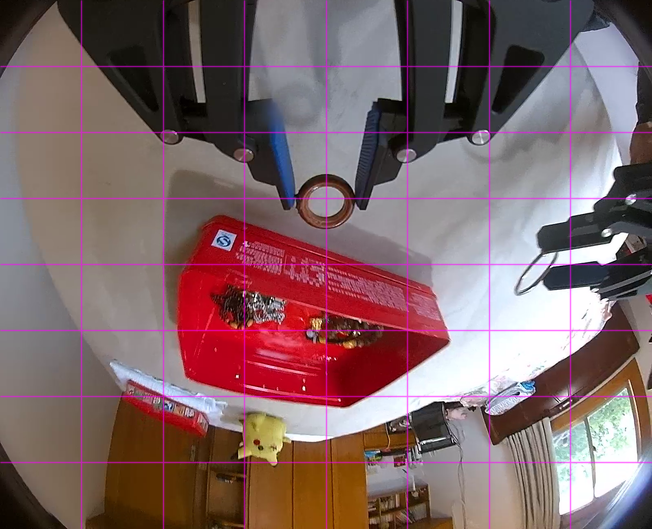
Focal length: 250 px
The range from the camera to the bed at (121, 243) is 20.6 cm.
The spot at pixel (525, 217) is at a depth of 19.4 cm.
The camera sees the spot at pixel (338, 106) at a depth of 14.0 cm.
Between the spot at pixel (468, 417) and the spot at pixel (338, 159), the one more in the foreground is the spot at pixel (338, 159).
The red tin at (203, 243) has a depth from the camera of 16.6 cm.
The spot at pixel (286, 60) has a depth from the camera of 11.7 cm.
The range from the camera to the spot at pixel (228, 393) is 49.3 cm.
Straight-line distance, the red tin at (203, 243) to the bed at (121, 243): 14.0 cm.
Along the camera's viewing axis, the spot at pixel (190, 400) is 50.6 cm out.
